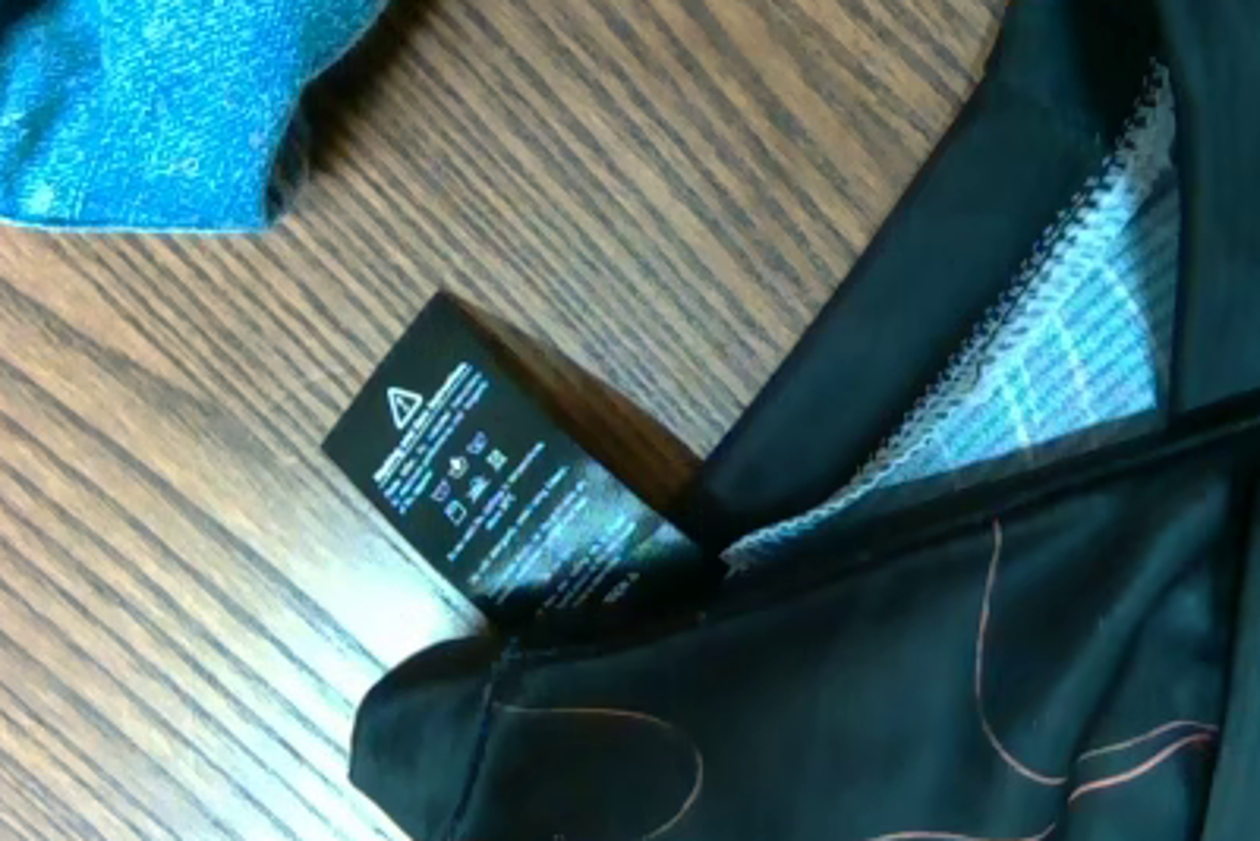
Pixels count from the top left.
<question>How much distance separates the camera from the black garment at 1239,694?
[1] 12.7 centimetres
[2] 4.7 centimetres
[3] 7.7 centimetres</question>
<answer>[1]</answer>
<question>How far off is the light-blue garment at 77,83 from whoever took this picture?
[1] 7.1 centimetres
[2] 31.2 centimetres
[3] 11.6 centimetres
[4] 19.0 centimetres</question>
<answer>[3]</answer>
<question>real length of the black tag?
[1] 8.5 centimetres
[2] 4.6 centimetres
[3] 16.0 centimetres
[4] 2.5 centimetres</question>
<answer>[2]</answer>
